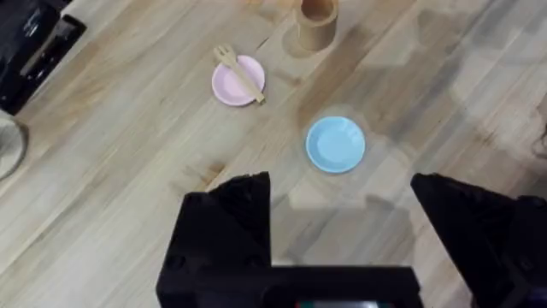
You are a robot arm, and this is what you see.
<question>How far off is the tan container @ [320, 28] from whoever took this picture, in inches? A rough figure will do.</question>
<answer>17 in</answer>
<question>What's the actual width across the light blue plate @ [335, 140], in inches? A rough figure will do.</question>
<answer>3 in</answer>
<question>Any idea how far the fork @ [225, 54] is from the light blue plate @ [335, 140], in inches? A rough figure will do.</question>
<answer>8 in</answer>
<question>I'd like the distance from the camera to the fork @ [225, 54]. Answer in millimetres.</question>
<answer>461 mm</answer>
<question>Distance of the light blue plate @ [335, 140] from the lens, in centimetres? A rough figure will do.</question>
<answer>43 cm</answer>
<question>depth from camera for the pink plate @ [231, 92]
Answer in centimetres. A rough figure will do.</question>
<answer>46 cm</answer>
